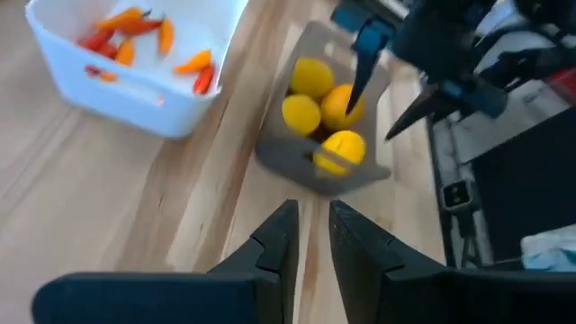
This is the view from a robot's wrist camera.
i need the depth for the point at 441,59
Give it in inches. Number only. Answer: 8.8
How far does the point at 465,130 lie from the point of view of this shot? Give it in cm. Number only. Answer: 245.6
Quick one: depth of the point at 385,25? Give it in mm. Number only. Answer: 271
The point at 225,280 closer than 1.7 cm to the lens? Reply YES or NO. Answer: NO
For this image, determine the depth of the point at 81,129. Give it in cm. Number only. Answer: 25.3
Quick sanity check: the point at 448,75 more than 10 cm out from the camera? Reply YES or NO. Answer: YES
